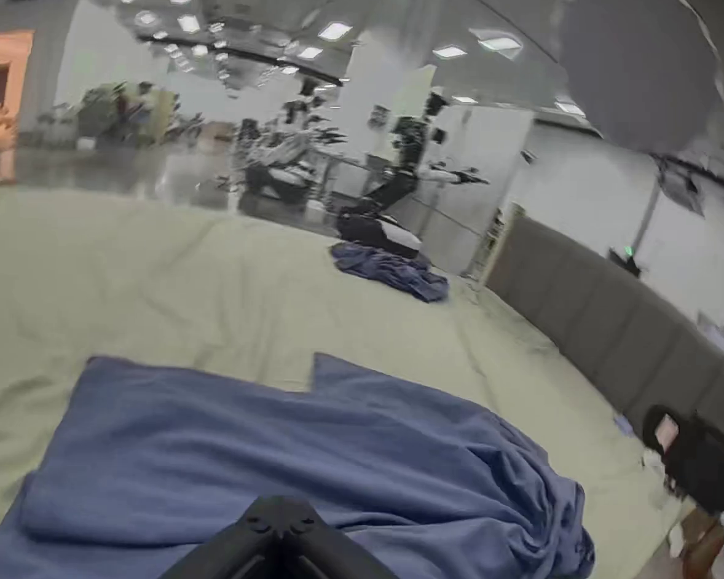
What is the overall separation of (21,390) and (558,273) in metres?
1.405

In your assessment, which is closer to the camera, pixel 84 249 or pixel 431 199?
pixel 84 249

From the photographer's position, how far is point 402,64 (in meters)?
5.590

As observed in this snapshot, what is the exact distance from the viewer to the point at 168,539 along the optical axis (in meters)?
0.150

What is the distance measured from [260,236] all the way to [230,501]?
27.38 inches

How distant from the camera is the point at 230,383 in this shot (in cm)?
30.3

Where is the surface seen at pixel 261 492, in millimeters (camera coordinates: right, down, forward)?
(-69, 148, 216)

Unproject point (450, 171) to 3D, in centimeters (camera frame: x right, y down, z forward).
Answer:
(71.6, -93.3, 267.0)

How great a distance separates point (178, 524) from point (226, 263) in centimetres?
48.5

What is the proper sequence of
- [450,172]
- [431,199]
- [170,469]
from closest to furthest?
[170,469], [450,172], [431,199]

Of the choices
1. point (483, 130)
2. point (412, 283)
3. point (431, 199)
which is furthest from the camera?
point (431, 199)

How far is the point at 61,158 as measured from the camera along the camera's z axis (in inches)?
134.07

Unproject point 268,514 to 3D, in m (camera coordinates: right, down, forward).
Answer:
(-0.024, 0.064, 0.082)

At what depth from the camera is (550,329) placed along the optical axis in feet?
3.753

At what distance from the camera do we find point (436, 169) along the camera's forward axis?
2.663 meters

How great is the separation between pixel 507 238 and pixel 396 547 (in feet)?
4.622

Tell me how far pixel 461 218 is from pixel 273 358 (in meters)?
3.285

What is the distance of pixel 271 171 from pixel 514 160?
258.7 centimetres

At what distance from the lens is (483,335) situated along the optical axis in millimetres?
769

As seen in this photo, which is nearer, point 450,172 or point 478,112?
point 450,172

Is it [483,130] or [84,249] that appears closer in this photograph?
[84,249]

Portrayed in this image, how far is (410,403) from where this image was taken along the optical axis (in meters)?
0.397

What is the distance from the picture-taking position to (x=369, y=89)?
5.678 metres
